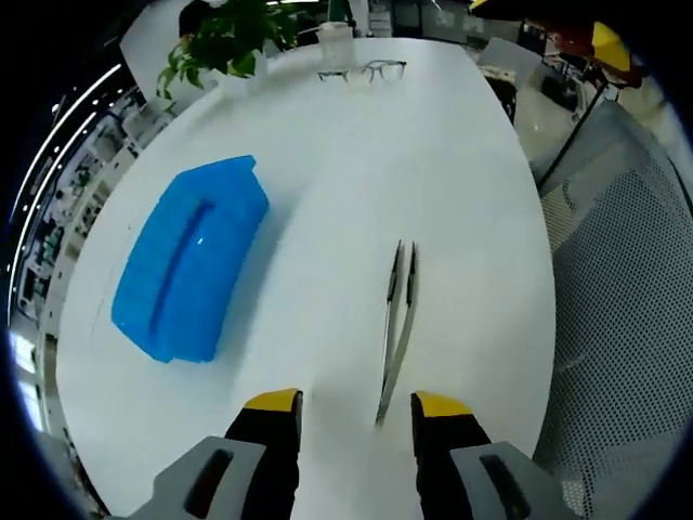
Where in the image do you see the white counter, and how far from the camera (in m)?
(432, 163), 0.196 m

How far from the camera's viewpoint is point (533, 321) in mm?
130

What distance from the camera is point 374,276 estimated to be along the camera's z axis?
156mm

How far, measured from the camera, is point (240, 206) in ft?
0.499

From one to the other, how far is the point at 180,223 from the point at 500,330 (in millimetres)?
308

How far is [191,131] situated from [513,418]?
0.718m

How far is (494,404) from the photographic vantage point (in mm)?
113

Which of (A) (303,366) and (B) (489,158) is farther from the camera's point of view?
(B) (489,158)

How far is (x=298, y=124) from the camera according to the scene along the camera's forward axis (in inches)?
9.97

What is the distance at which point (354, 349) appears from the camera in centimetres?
13.8

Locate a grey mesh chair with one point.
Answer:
(628, 304)

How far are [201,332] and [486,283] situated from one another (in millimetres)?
203

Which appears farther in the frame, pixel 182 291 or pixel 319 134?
pixel 319 134

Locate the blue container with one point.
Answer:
(191, 261)

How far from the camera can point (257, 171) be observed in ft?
0.716

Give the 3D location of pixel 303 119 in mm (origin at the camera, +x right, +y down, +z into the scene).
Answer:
(-81, -230, 257)

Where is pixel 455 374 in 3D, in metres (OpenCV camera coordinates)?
(0.059, 0.057, 0.126)

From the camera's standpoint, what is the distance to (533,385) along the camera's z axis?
113 millimetres

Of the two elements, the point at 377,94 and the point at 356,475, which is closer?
the point at 356,475

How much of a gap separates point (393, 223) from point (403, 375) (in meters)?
0.110
